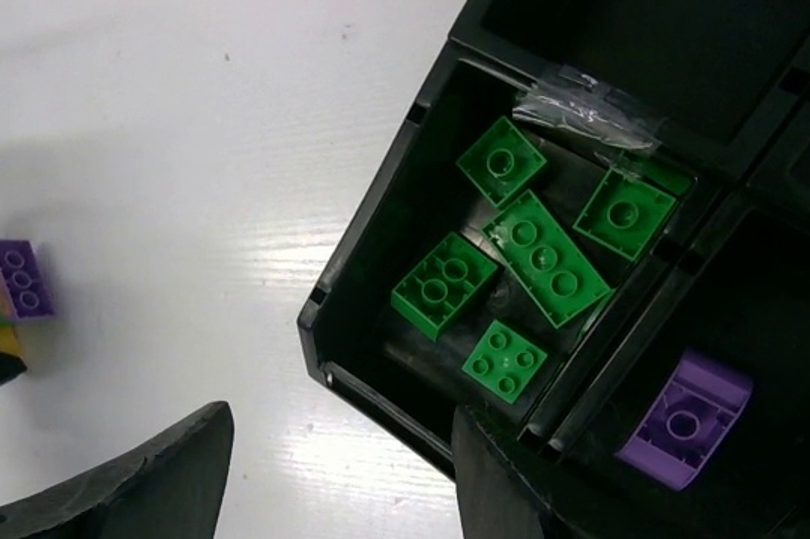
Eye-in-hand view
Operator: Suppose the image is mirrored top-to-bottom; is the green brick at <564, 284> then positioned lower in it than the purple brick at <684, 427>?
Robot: yes
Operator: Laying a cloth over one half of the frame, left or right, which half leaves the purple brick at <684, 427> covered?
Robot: right
